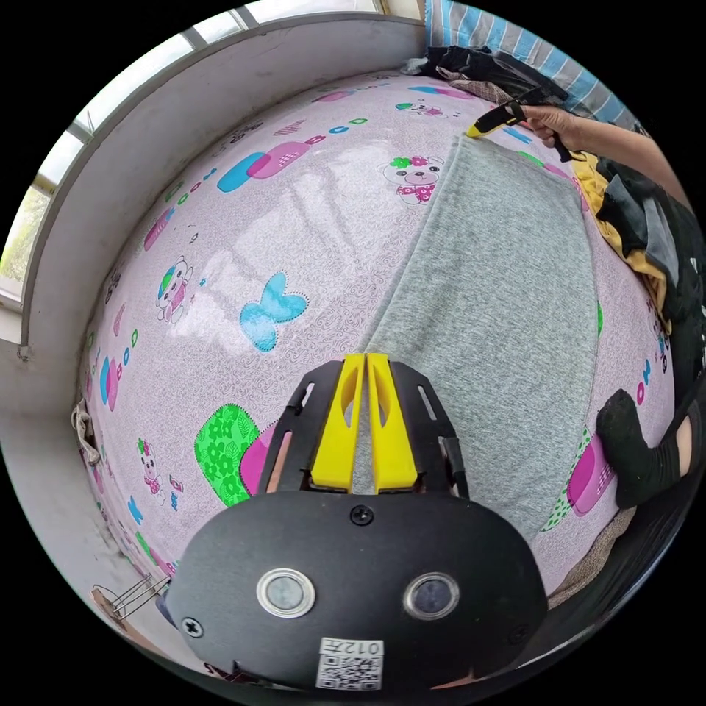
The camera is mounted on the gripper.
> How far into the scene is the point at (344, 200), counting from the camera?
21.3 centimetres.
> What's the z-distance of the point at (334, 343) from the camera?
19.0 centimetres.
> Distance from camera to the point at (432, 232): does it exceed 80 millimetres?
Yes.
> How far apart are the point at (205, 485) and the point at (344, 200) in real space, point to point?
40.5 centimetres.
